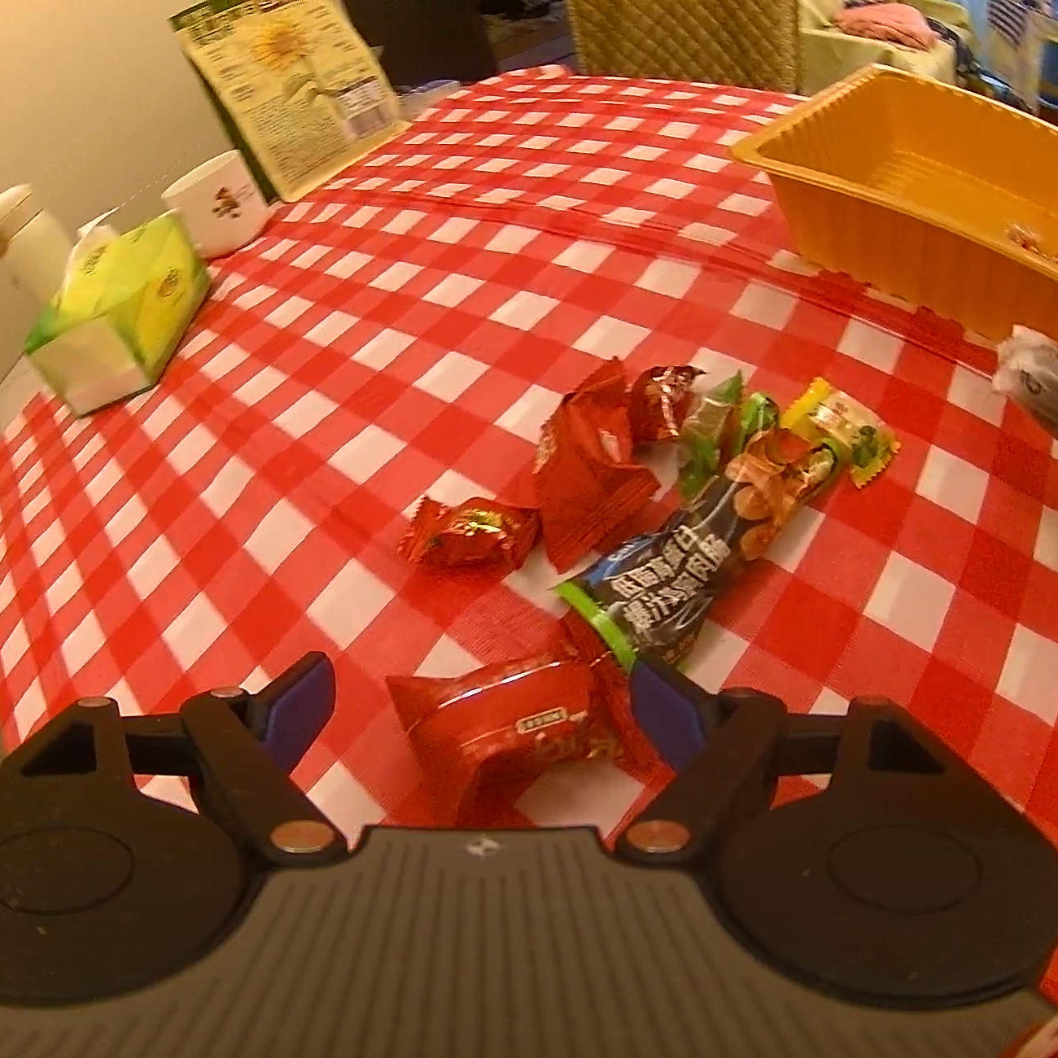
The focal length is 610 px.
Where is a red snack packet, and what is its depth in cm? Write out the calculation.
Location: (477, 531)
Endpoints: (409, 531), (537, 534)
Apparent span = √((537 - 409)² + (534 - 531)²) = 128 px
Actual span ≈ 4.6 cm
Depth = focal length × actual span / apparent span = 610 × 4.6 / 128 = 21.9 cm
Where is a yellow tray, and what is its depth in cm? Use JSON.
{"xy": [902, 177], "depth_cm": 30.3}
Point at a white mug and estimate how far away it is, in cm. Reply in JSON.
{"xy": [223, 211], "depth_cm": 46.6}
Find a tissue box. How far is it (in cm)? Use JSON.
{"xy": [101, 343], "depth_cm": 35.3}
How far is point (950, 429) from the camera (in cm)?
19.0
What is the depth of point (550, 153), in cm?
44.1
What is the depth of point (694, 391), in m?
0.240
